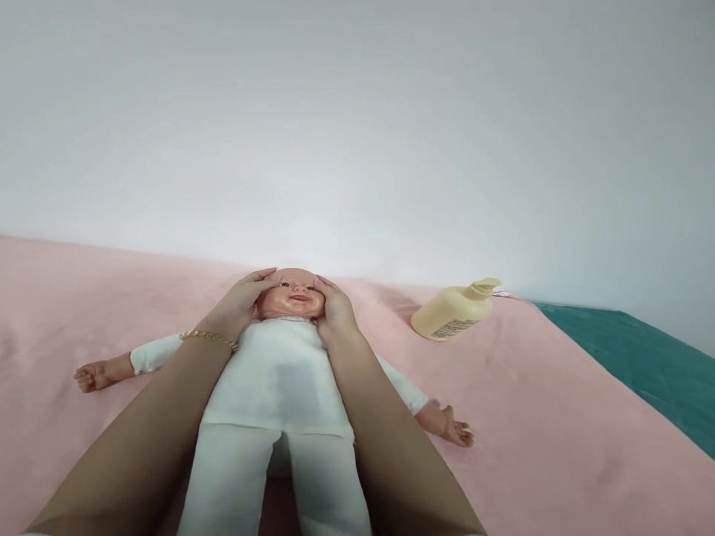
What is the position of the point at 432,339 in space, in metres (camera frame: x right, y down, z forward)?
(0.124, 0.167, 0.467)

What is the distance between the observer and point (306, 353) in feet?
0.919

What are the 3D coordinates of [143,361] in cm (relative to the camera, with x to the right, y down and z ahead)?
(-24.8, 14.8, 22.1)

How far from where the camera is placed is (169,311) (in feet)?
1.051

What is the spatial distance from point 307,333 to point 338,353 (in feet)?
0.165

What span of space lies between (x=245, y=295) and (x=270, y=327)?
0.216 feet

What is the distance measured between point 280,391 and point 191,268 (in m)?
0.360

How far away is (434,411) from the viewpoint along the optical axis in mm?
310

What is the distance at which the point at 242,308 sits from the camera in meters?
0.271

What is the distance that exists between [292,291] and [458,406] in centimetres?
29.8

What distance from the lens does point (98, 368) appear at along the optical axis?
0.202 m

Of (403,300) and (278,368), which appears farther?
(403,300)

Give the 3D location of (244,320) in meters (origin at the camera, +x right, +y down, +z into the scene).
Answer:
(-0.147, 0.093, 0.282)

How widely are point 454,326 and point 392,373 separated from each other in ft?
0.503

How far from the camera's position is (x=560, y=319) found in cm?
69.5

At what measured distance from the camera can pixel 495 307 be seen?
65.7 centimetres

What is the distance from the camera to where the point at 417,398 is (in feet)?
1.017

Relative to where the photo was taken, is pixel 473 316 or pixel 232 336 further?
pixel 473 316

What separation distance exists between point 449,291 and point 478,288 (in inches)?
1.48

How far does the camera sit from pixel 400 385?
1.039 feet
